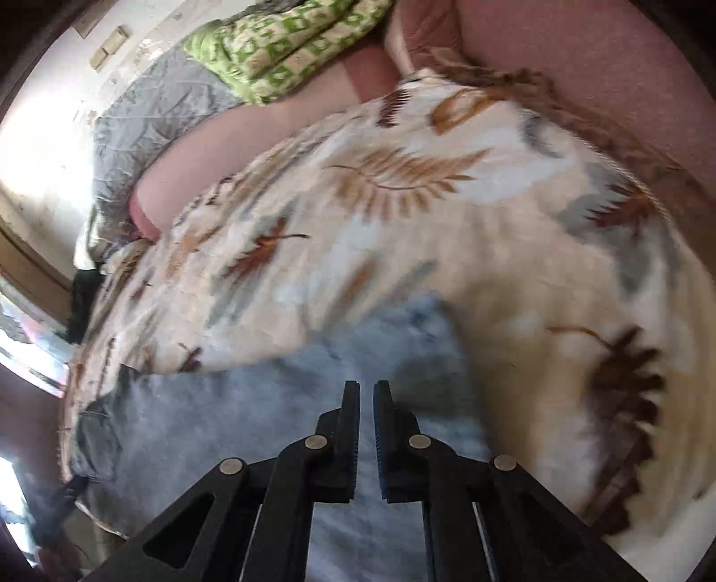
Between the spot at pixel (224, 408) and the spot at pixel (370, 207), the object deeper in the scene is the spot at pixel (370, 207).
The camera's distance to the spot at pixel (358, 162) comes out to 11.3 in.
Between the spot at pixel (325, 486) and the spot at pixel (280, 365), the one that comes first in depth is the spot at pixel (325, 486).
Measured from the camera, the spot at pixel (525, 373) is 4.7 in away.
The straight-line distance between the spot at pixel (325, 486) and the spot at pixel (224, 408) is 5.7 in.
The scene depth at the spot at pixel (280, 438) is 5.8 in.
